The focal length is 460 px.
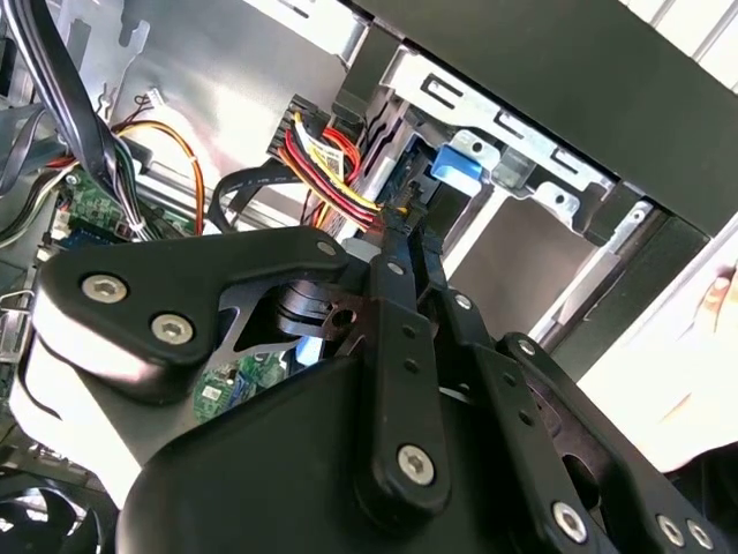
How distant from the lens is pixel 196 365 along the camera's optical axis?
0.07m

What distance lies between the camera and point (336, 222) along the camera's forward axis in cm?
20.1

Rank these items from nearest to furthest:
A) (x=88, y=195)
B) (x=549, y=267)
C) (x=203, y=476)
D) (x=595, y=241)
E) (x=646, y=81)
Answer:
(x=203, y=476)
(x=646, y=81)
(x=595, y=241)
(x=549, y=267)
(x=88, y=195)

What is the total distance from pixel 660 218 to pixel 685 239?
0.037ft

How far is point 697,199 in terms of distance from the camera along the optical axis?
0.14 meters

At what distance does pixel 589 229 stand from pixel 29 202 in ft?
1.05

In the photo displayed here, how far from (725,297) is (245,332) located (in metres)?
0.40

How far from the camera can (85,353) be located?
0.07 metres

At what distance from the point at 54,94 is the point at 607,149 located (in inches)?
7.40

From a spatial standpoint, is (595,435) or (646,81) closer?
(595,435)

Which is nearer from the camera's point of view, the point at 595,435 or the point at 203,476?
the point at 203,476

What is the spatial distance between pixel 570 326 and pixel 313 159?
4.29 inches

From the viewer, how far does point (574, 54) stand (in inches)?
4.85

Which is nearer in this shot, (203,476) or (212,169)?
(203,476)

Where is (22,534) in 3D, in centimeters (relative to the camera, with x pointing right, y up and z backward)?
(-22.9, -17.3, -30.2)

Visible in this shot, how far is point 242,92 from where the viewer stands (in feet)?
0.93

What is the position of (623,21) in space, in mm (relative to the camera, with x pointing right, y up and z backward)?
(68, 67, -120)

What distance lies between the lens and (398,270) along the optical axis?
4.67 inches

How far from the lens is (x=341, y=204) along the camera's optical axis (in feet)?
0.52

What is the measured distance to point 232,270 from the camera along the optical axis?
3.46 inches

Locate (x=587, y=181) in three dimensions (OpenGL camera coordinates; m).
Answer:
(0.070, 0.029, -0.144)

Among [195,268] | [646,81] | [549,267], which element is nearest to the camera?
[195,268]

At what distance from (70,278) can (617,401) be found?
462 mm
